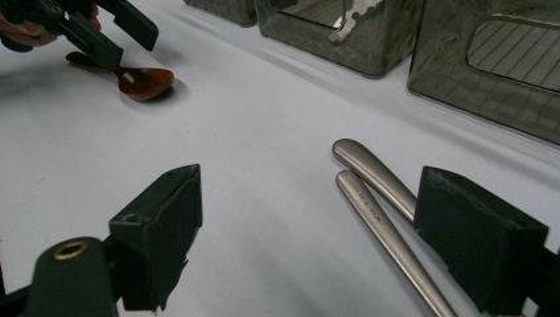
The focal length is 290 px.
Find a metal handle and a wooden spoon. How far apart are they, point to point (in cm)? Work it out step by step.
Metal handle: pixel (353, 155), depth ≈ 16.9 cm
Wooden spoon: pixel (143, 82), depth ≈ 24.6 cm
Difference in the image plane ≈ 17.3 cm
Depth difference = 24.6 - 16.9 = 7.7 cm
Straight-line distance = √(difference in the image plane² + depth difference²) = √(17.3² + 7.7²) = 18.9 cm
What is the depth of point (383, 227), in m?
0.138
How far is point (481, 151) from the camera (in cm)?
16.4
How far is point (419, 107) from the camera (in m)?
0.195
